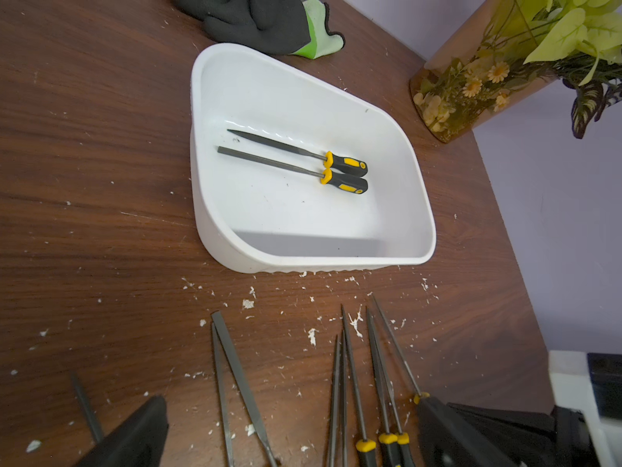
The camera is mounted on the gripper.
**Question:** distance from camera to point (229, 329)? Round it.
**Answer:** 19 centimeters

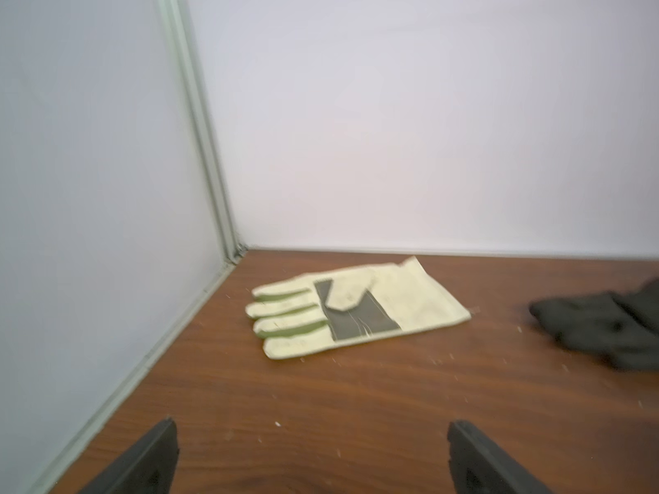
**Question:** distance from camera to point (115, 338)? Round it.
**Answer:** 31 centimeters

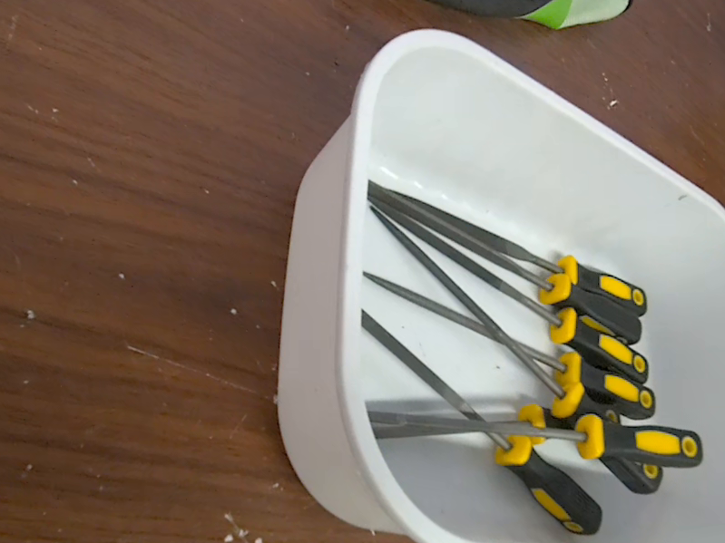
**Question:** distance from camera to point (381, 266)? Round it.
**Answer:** 26 centimeters

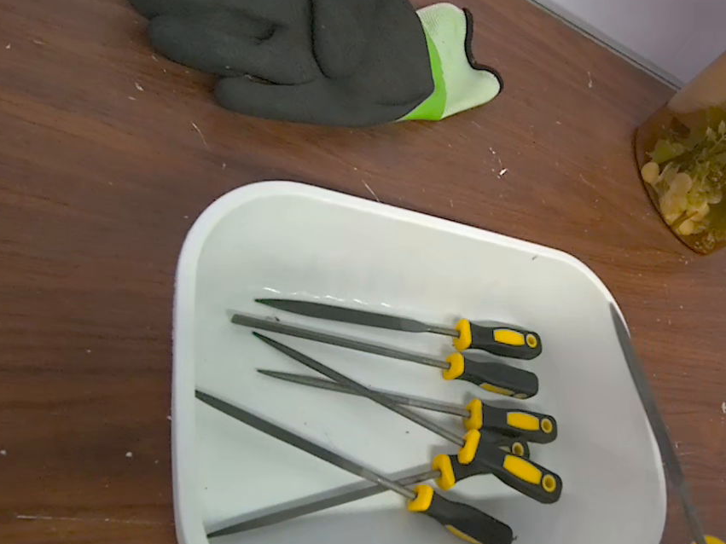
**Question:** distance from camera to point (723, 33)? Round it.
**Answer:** 62 centimeters

